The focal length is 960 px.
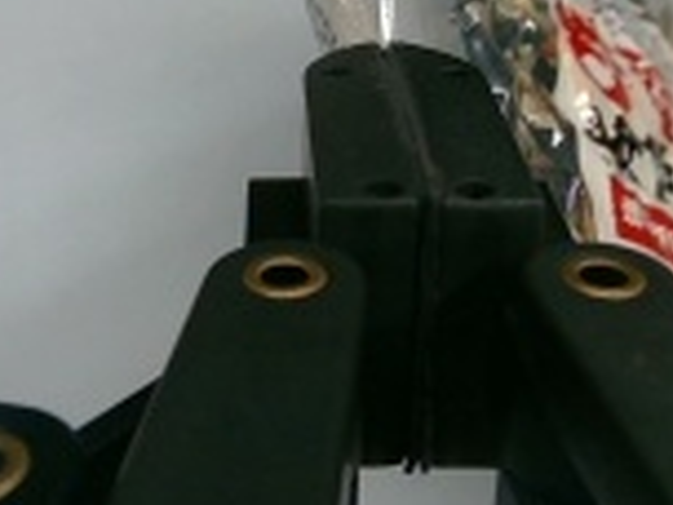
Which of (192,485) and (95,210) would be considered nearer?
(192,485)

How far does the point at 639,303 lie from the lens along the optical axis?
74 millimetres

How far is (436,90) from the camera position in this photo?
4.14 inches

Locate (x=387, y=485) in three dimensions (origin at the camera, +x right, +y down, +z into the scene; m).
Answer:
(0.012, 0.053, 0.227)

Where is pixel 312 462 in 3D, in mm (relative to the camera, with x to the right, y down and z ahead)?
(-2, 13, 59)

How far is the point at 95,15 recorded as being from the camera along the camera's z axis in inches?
11.31

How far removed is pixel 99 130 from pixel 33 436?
208 millimetres

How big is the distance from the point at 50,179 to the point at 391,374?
180mm

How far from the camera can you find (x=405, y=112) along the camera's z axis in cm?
10.0

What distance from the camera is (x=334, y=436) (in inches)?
2.42

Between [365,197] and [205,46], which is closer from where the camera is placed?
[365,197]

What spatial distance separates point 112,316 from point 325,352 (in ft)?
0.56

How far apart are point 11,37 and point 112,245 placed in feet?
0.26

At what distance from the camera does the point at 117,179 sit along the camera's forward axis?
25.3 cm

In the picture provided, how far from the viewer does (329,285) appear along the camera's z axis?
76 millimetres

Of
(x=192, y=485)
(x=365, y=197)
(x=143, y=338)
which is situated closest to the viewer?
(x=192, y=485)

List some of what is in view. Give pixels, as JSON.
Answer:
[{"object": "bag", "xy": [626, 135]}]

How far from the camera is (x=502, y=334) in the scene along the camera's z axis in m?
0.09
